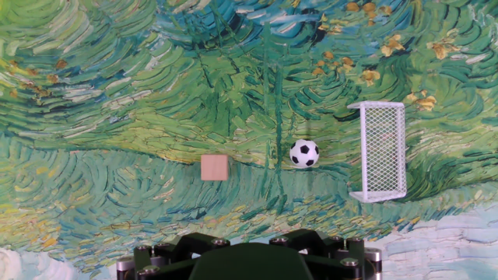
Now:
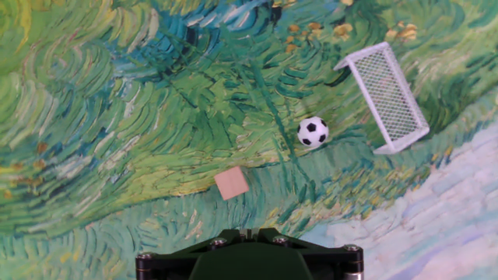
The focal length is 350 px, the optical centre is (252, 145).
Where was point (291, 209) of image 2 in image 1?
[256, 212]
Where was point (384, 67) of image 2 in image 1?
[390, 124]
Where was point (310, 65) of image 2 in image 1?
[328, 94]
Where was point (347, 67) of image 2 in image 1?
[358, 110]
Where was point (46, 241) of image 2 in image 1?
[30, 149]
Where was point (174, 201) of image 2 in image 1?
[158, 161]
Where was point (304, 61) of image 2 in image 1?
[325, 88]
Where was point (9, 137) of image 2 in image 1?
[36, 42]
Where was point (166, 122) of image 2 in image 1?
[180, 89]
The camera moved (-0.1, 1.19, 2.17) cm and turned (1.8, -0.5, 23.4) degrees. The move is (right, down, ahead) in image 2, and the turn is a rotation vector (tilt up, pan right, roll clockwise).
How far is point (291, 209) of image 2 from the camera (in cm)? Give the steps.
Same point in image 1: (256, 212)
Lens distortion: small
Without the rotation = (256, 212) rotated by (-1.8, 0.5, -23.4) degrees = (288, 215)
Shift in y = 215 - 209 = 6 px, too small to triangulate
Estimated depth ≈ 42.2 cm
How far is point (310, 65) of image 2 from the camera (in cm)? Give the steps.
Same point in image 1: (328, 94)
Lens distortion: small
Without the rotation = (328, 94) rotated by (-1.8, 0.5, -23.4) degrees = (306, 78)
Shift in y = 78 - 65 = 13 px
Pixels from centre = 78 - 145 = -67 px
Depth = (focal length × move down - pixels from centre × move ahead) / shift = (350 × 1.19 - (-67) × 2.17) / 13 = (416.5 - (-145.39)) / 13 = 561.89 / 13 = 43.2 cm
